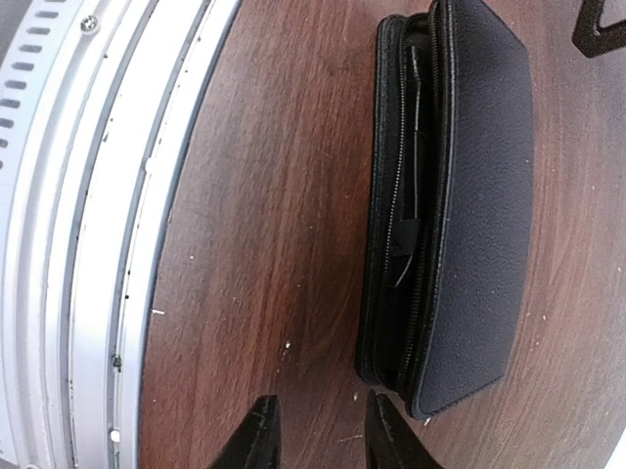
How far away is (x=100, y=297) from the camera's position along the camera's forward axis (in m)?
0.140

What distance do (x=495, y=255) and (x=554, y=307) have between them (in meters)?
0.138

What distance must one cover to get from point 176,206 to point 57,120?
0.083 meters

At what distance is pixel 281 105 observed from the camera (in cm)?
15.8

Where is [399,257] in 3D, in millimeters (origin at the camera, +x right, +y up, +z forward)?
(40, -12, 158)

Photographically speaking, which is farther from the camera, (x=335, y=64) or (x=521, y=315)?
(x=521, y=315)

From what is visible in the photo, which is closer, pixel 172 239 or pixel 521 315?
pixel 172 239

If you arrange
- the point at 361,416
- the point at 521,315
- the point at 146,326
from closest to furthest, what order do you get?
the point at 146,326 → the point at 361,416 → the point at 521,315

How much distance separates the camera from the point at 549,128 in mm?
209

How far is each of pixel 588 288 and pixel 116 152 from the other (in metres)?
0.376

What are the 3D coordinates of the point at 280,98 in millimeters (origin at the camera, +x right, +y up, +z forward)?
(-19, 68, 158)

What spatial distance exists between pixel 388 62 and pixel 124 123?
0.141 meters

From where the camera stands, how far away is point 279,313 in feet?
0.541

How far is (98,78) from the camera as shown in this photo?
0.131 metres

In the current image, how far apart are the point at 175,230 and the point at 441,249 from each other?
4.71 inches

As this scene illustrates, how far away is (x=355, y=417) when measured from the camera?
18.0 centimetres

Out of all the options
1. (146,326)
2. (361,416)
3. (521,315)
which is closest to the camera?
(146,326)

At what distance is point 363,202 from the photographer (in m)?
0.172

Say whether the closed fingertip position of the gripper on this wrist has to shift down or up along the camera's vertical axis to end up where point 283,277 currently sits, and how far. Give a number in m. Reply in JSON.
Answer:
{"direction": "up", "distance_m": 0.032}

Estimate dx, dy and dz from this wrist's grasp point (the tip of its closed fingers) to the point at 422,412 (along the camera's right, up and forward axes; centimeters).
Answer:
(4.4, -2.5, 3.5)

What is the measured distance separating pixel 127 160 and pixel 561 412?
42.5 centimetres

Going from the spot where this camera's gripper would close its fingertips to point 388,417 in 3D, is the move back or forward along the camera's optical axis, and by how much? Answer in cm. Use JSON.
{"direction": "back", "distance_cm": 1.7}

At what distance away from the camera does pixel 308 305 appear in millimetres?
168

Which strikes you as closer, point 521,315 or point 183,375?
point 183,375

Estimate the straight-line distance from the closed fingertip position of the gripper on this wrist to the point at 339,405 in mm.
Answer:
98

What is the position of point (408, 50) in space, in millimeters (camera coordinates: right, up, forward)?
(47, 95, 150)

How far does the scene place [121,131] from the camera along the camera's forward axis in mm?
138
